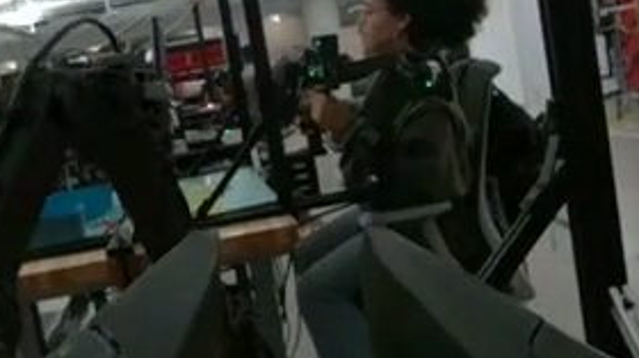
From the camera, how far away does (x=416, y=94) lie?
187.6 cm

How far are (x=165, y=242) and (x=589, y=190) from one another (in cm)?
39.3

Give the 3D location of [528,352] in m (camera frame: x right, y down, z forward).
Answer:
(0.019, 0.016, 0.072)

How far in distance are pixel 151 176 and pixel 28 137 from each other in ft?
0.44

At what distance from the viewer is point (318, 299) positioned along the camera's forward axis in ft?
5.87

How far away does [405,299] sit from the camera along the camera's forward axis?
0.09 metres

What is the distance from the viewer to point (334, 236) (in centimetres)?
189.3

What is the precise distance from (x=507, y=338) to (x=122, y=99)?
1.572 feet

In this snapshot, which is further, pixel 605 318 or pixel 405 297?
pixel 605 318

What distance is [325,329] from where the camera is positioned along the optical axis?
5.851 ft

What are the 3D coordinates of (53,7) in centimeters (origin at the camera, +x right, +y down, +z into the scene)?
(-197.9, -127.4, 525.2)

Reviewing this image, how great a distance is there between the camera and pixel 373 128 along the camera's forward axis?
1.89 metres

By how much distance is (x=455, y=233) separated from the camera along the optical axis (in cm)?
187.2

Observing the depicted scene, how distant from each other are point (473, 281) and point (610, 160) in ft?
2.20

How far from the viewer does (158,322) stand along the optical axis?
7.5cm

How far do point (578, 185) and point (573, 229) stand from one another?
4.2cm

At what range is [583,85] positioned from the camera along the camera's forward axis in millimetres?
699

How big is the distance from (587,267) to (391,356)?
2.236 feet

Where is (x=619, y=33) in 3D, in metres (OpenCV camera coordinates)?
(2.371, -1.176, 6.147)

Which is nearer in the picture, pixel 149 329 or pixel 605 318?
pixel 149 329
